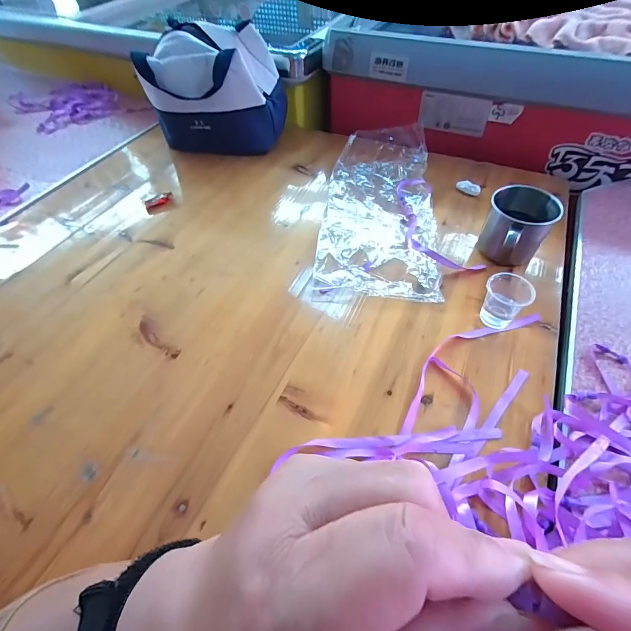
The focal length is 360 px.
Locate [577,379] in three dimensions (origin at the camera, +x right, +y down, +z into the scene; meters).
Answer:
(0.285, 0.070, 0.391)

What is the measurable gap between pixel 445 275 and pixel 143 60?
2.004ft

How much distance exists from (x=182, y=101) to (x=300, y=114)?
26.3 centimetres

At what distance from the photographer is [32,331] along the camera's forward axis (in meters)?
0.449

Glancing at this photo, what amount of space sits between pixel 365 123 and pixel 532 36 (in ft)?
1.020

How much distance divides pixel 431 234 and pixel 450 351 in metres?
0.203

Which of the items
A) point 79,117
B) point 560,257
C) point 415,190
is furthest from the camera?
point 79,117

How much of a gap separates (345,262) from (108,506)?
38.3 cm

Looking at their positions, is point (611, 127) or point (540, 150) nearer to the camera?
point (611, 127)

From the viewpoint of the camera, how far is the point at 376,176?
63.1cm

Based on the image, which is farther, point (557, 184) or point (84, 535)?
point (557, 184)

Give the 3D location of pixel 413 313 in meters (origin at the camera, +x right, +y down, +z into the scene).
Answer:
(0.124, -0.003, 0.455)

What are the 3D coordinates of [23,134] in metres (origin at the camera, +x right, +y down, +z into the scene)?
(-0.664, -0.412, 0.817)

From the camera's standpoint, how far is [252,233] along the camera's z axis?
56.4 cm

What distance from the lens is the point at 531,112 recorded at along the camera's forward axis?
684mm

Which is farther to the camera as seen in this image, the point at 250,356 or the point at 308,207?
the point at 308,207

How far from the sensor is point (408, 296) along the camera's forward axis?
46.7cm

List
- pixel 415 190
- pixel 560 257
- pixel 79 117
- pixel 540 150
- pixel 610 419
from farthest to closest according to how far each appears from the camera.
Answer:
1. pixel 79 117
2. pixel 540 150
3. pixel 415 190
4. pixel 560 257
5. pixel 610 419

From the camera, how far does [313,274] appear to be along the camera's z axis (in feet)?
1.622

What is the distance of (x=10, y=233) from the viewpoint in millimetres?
593

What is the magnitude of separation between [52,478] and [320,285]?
0.353 meters

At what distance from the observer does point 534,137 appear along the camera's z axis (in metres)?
0.698

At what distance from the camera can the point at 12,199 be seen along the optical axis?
63.1cm
